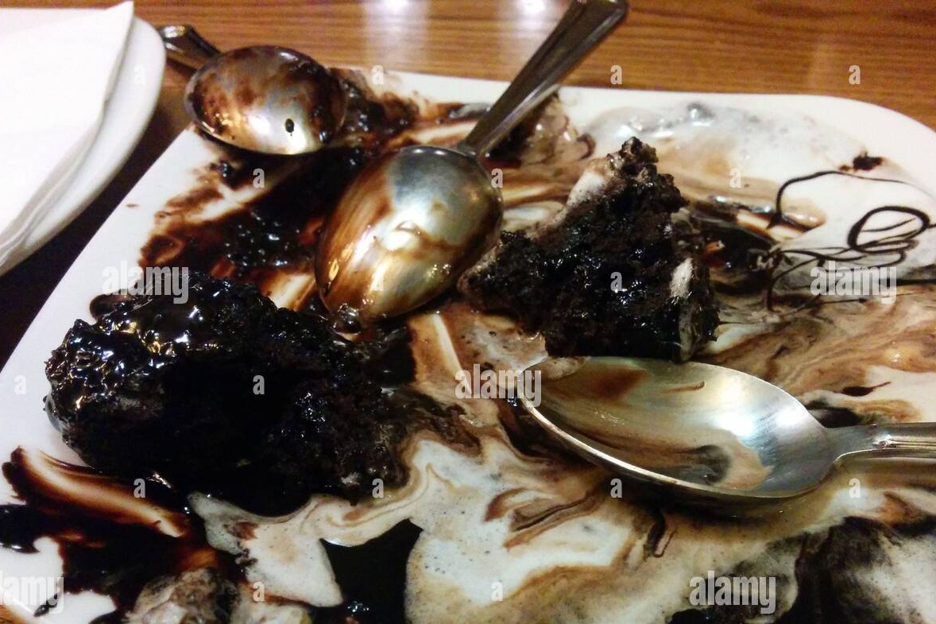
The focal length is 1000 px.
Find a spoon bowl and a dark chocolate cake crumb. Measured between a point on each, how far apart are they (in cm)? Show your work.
Spoon bowl: at (404, 233), depth ≈ 24.7 cm
Dark chocolate cake crumb: at (233, 398), depth ≈ 20.2 cm
Gap in the image plane ≈ 5.2 cm
Depth gap = 24.7 - 20.2 = 4.5 cm
Distance = sqrt(gap in the image plane^2 + depth gap^2) = sqrt(5.2^2 + 4.5^2) = 6.9 cm
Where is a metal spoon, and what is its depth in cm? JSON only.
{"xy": [257, 94], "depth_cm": 27.0}
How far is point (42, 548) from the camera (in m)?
0.184
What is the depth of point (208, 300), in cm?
20.2
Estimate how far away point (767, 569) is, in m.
0.192
